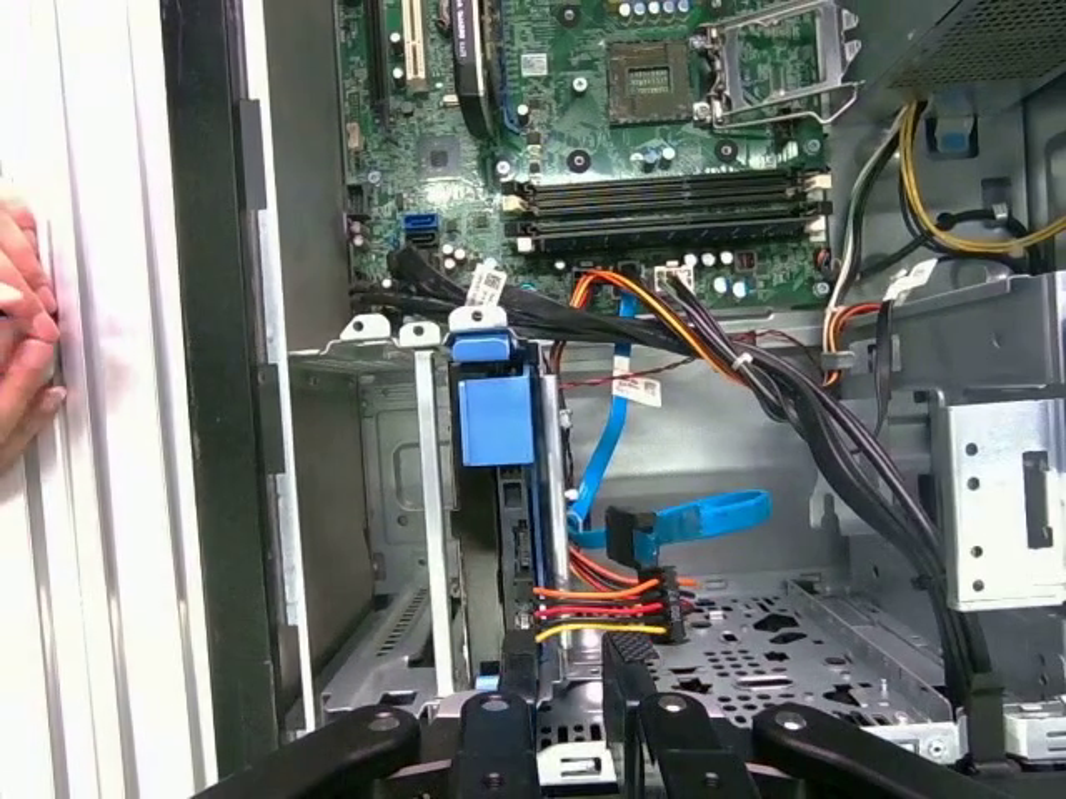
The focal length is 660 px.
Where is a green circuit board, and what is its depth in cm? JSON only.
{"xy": [417, 162], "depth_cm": 34.0}
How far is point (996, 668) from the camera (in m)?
0.222
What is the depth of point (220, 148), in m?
0.184
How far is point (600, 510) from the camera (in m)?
0.359
